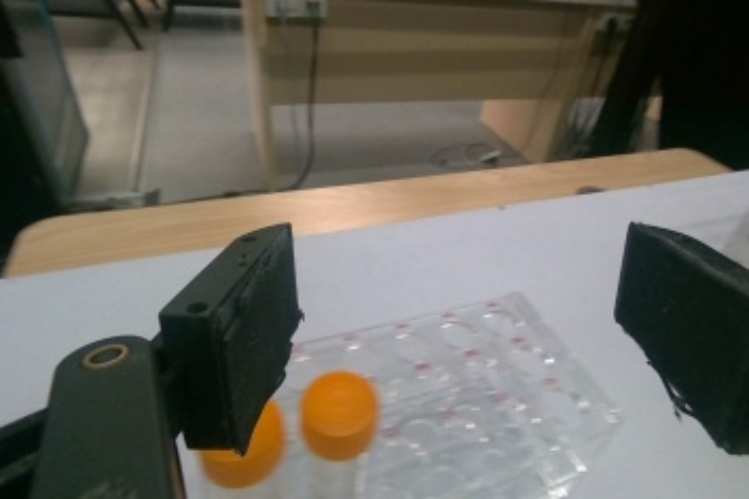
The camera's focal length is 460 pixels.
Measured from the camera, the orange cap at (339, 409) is 11.8 cm away.
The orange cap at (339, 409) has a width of 1.9 cm.
